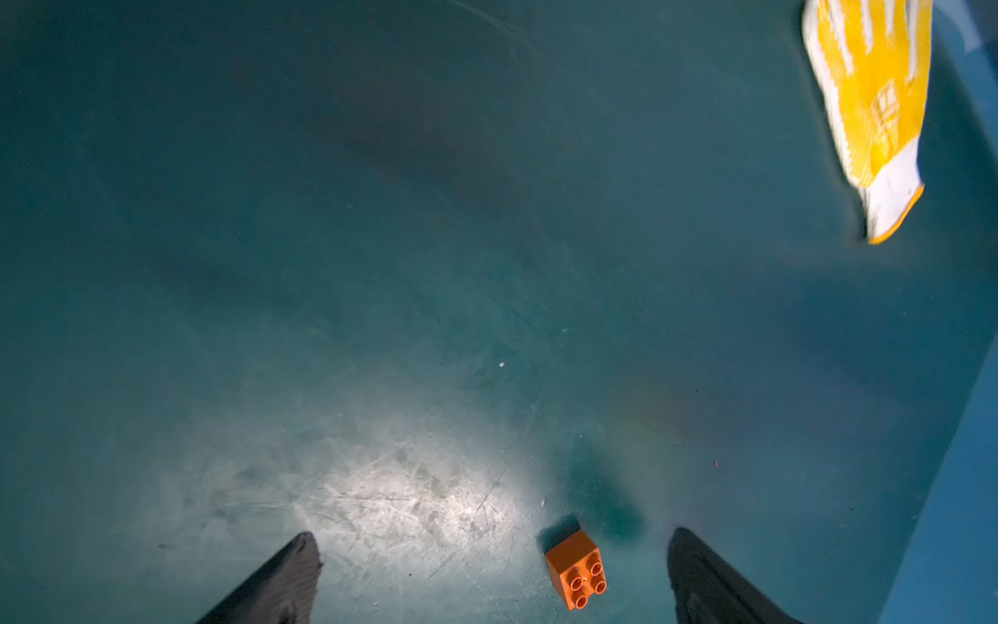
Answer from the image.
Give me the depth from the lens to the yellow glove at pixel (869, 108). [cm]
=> Roughly 27cm from the viewpoint.
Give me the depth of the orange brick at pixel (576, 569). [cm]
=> Roughly 23cm from the viewpoint.
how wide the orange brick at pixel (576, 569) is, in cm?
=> Around 4cm, I'd say.
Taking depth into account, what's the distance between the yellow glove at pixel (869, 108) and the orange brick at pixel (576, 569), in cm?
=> Close to 39cm.
